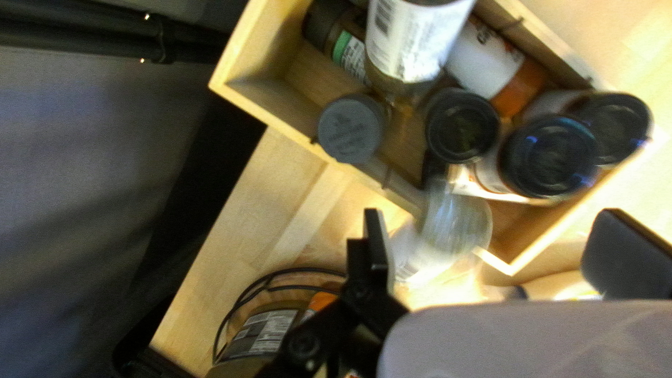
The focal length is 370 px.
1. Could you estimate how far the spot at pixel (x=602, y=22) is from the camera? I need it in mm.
290
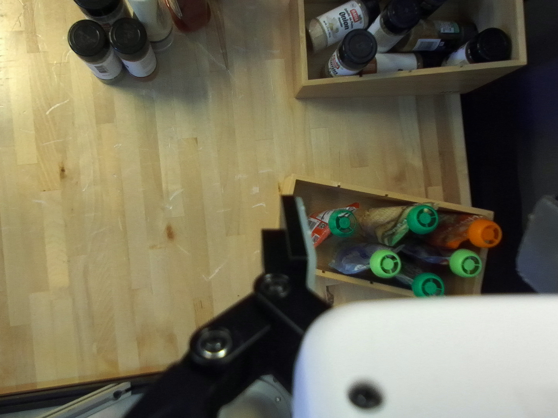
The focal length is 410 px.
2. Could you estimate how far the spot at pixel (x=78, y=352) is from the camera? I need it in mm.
560
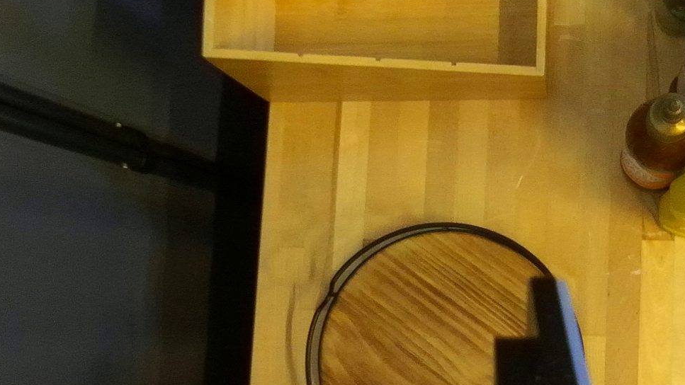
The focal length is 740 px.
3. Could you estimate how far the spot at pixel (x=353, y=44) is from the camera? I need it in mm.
722
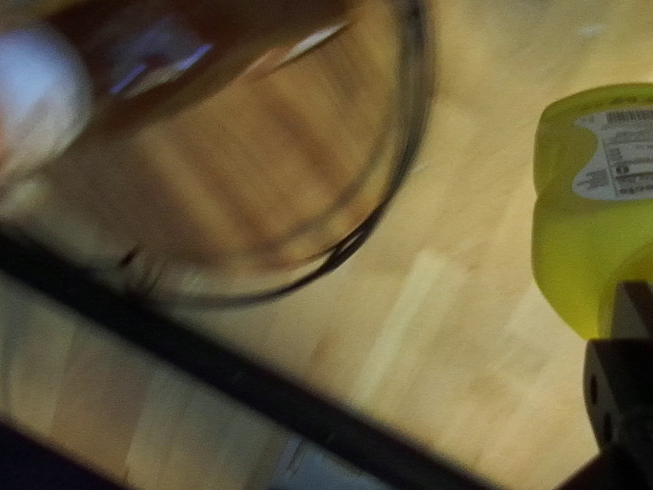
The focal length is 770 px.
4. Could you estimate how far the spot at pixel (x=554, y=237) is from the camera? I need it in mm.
175
